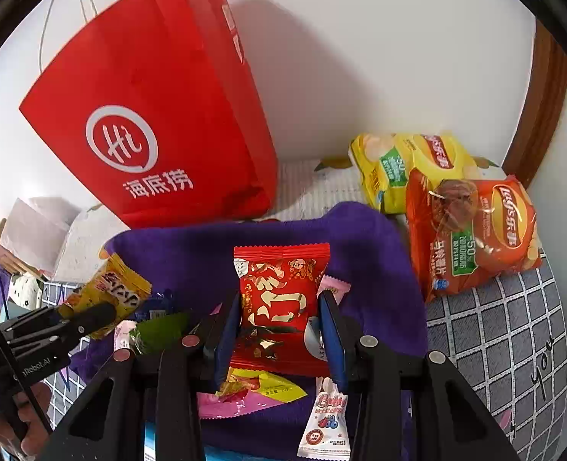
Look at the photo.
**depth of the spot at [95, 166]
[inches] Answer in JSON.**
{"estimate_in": 7.5}

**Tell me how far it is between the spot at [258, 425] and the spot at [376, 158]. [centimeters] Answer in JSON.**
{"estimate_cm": 28.6}

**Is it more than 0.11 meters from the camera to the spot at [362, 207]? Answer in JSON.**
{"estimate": true}

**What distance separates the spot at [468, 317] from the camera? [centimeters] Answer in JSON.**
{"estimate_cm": 16.5}

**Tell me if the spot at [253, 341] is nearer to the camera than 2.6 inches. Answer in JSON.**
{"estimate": false}

